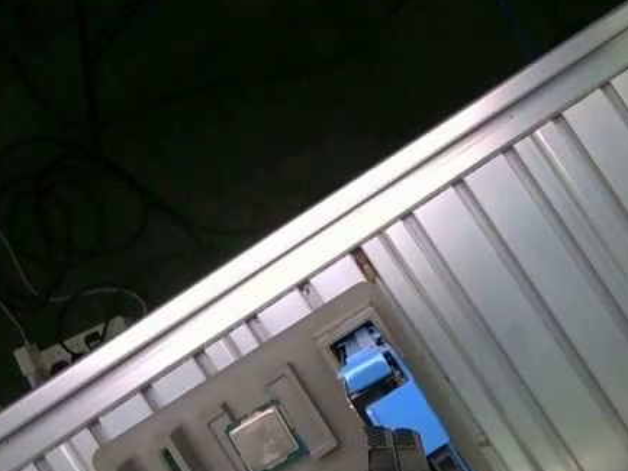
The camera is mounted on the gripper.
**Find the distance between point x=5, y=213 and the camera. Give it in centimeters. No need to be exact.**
About 124 centimeters.

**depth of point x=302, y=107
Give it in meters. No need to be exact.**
1.22 meters, roughly.

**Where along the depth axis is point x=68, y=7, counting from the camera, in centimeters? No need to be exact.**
It's roughly 124 centimeters from the lens.

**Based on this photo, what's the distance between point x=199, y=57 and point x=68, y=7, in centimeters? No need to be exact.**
Around 30 centimeters.

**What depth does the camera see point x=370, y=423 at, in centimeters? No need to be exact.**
Roughly 21 centimeters.

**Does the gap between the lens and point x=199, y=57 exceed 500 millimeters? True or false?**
true

